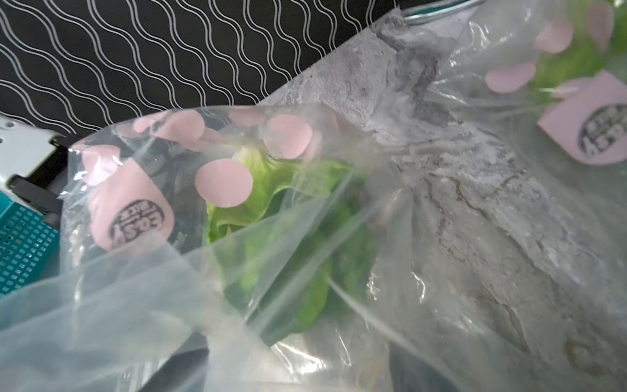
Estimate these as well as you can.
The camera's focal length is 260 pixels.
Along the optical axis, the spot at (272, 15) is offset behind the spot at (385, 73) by 11.8 cm.
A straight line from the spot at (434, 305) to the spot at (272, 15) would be 49.9 cm long.
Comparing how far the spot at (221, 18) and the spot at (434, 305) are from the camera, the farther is the spot at (221, 18).
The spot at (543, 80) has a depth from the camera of 17.3 cm.
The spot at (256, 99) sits 54.6 cm from the camera.
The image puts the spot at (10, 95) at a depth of 41.4 cm.
